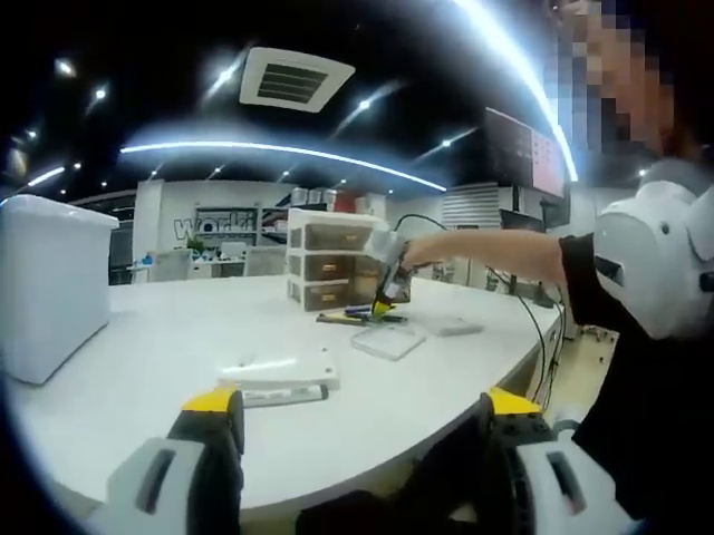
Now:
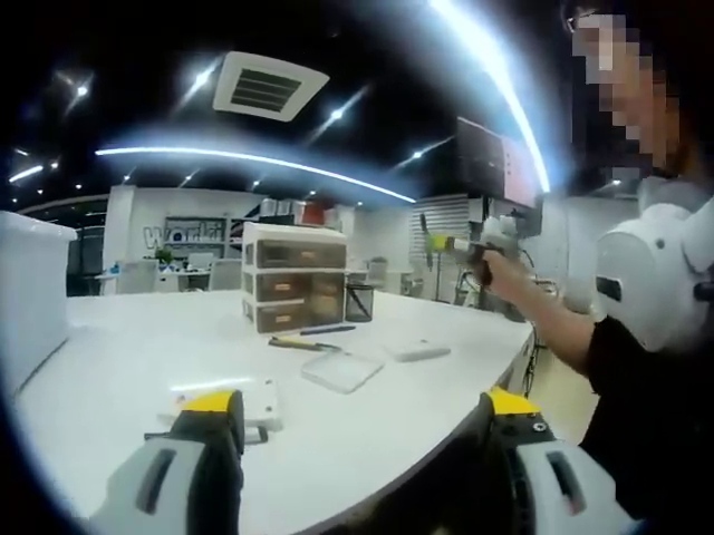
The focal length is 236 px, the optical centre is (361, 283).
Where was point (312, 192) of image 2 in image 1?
[343, 181]
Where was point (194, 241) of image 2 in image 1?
[225, 231]
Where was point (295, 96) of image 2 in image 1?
[321, 88]
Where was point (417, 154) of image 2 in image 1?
[446, 143]
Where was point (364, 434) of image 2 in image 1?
[413, 391]
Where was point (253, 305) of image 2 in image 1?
[301, 285]
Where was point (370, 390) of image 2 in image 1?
[415, 358]
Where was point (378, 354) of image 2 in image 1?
[419, 330]
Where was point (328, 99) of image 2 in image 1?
[356, 90]
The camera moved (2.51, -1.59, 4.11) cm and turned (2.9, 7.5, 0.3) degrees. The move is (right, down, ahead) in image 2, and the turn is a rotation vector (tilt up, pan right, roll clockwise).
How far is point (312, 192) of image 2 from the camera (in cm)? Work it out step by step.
Match in image 1: (343, 181)
Lens distortion: too large to triangulate
Depth by eye ≈ 530.3 cm
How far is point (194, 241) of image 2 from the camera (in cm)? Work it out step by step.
Match in image 1: (225, 231)
Lens distortion: too large to triangulate
Depth by eye ≈ 406.5 cm
